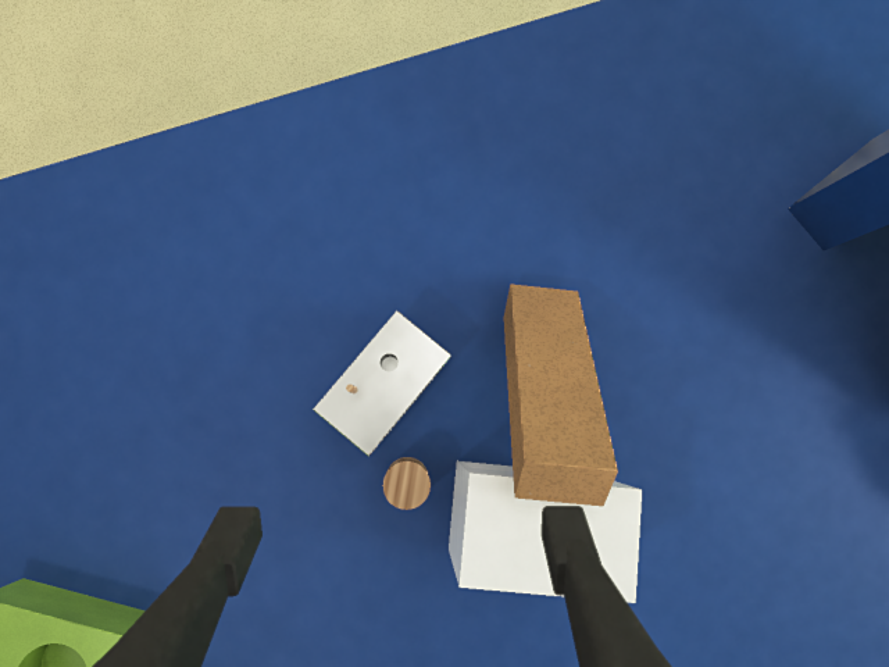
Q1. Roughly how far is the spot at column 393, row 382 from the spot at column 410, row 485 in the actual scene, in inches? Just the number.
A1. 2.2

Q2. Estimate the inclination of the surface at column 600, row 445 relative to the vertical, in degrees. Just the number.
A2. 45

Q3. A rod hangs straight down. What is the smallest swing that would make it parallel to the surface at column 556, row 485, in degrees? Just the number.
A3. 45

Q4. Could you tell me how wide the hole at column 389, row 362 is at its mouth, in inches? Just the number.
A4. 0.4

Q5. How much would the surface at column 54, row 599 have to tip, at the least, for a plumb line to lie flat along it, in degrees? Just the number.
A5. 0

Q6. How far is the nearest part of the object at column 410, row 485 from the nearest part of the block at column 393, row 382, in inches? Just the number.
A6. 0.5

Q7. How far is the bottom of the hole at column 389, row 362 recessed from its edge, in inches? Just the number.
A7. 0.7

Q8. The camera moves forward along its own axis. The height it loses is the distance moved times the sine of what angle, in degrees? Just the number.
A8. 82

